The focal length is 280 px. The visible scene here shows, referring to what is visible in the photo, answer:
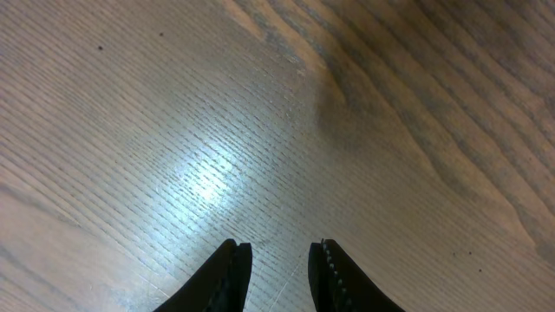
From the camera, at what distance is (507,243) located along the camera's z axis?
18.6cm

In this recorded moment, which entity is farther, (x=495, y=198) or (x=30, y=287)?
(x=30, y=287)

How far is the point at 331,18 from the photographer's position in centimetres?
15.8

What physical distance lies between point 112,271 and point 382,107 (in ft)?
0.751

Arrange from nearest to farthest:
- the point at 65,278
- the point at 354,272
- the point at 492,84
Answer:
1. the point at 354,272
2. the point at 492,84
3. the point at 65,278

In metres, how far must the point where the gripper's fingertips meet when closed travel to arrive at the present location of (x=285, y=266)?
0.116

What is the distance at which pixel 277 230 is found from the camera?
195mm

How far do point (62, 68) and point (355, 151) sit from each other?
0.192m

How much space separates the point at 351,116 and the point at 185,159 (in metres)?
0.111

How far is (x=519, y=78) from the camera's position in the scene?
0.159 m

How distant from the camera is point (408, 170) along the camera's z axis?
17.8 cm

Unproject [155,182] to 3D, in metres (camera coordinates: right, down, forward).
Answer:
(-0.085, 0.018, 0.192)

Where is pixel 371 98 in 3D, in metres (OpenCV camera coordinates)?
(0.055, -0.035, 0.168)

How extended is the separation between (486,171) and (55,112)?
27.9 centimetres

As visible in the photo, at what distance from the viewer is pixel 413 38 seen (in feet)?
0.518

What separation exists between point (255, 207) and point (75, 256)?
14.7cm

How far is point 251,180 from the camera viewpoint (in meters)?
0.187

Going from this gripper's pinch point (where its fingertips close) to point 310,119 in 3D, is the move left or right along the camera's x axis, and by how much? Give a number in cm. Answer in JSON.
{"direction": "right", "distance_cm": 2.0}

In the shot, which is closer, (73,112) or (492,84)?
(492,84)

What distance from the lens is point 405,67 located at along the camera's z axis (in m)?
0.162

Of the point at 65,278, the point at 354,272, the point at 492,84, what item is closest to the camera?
the point at 354,272

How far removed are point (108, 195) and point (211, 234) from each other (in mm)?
77

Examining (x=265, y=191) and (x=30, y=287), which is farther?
(x=30, y=287)

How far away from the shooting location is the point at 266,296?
21.1cm

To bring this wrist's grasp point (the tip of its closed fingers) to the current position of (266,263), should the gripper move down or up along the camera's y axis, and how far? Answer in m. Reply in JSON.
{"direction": "down", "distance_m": 0.043}

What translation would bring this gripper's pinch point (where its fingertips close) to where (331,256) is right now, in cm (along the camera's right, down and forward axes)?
(1.6, -0.5, -1.6)

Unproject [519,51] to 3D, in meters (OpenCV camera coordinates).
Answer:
(0.134, -0.059, 0.156)
